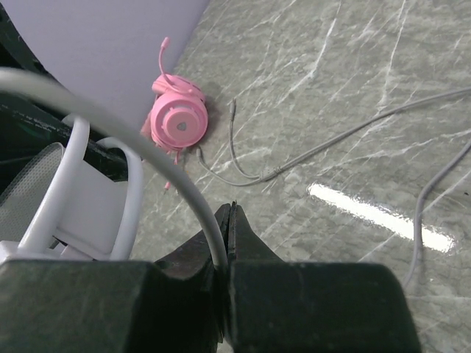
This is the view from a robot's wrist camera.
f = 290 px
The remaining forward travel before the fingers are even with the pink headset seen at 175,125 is 0.32 meters.
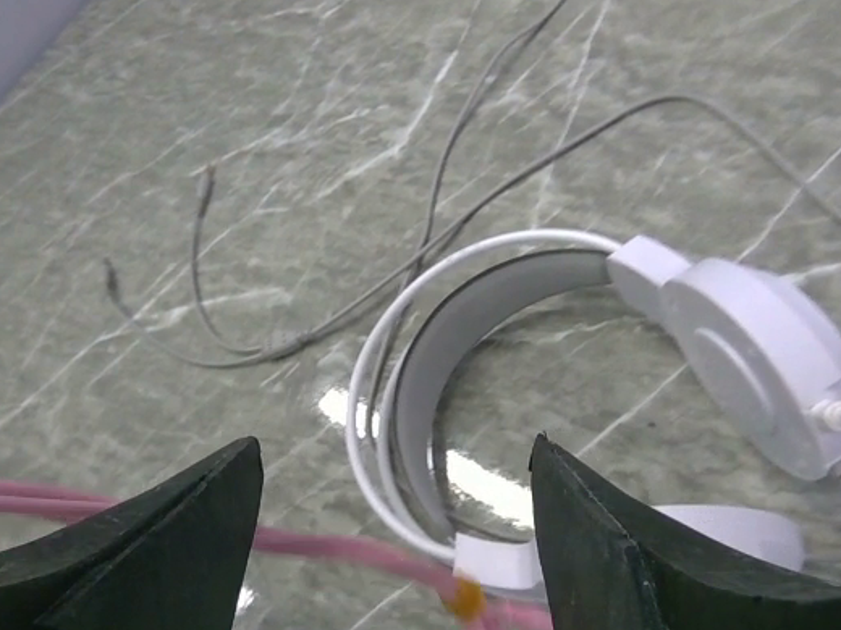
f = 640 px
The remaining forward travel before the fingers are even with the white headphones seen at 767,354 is 0.07 meters.
